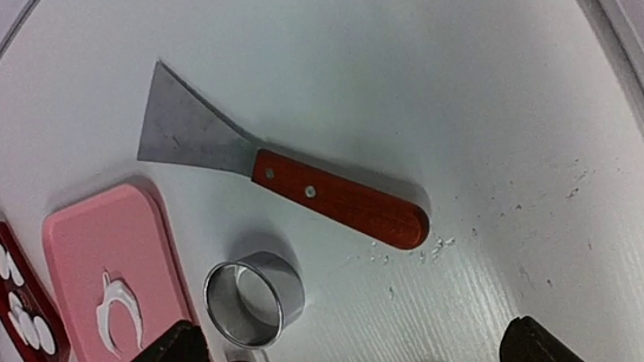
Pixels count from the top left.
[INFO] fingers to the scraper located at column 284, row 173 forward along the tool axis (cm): 14.6
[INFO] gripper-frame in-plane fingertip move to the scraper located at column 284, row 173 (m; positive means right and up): (-0.046, -0.039)
